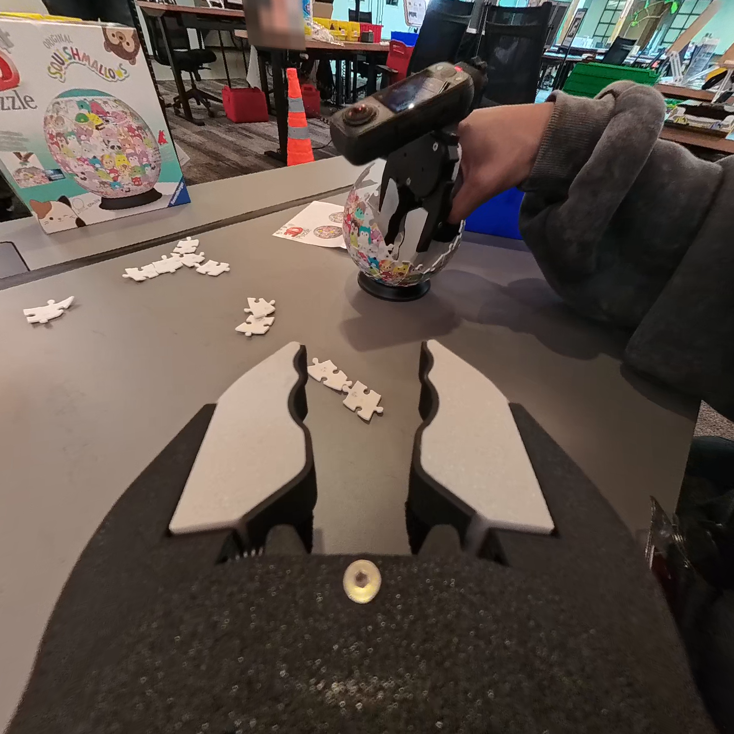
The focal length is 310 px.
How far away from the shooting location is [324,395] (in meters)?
0.261

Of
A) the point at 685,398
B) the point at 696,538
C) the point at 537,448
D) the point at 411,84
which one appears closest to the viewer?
the point at 537,448

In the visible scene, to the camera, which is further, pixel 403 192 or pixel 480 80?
pixel 403 192

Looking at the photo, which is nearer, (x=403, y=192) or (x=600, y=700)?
(x=600, y=700)

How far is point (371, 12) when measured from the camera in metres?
4.135

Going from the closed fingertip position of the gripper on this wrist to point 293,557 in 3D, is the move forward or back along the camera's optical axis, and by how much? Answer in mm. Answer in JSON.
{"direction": "back", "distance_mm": 91}

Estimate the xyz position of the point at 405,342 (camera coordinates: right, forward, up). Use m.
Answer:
(0.040, 0.313, 0.025)

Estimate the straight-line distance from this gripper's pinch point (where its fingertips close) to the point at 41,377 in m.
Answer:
0.288

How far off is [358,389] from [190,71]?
5.056 m

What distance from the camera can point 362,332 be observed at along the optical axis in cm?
31.9

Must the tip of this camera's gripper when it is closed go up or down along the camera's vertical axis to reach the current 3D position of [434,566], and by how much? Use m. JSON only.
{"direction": "down", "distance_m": 0.042}

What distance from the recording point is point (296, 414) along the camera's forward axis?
96mm

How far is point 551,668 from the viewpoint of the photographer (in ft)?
0.133

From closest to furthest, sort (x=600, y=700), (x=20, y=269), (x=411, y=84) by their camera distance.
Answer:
1. (x=600, y=700)
2. (x=411, y=84)
3. (x=20, y=269)

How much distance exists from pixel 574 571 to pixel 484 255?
0.467 meters

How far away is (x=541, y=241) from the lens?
0.310 m

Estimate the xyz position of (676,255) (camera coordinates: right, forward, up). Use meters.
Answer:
(0.259, 0.258, 0.094)

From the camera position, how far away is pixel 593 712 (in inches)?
1.47

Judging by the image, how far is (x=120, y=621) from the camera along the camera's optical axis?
4.8 cm

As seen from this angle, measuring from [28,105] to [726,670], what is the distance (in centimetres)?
73.2

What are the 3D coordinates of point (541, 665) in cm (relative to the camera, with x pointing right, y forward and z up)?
(2.3, 4.1, -4.0)

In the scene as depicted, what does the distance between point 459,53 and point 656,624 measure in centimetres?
365.4

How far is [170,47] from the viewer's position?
3081 mm

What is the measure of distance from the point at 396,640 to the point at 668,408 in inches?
14.11

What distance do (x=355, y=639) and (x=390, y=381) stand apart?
23.7 cm

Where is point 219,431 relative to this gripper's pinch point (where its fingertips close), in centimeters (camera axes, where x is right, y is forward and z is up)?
(-3.8, -6.2, -2.7)

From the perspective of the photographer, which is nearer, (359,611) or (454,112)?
(359,611)
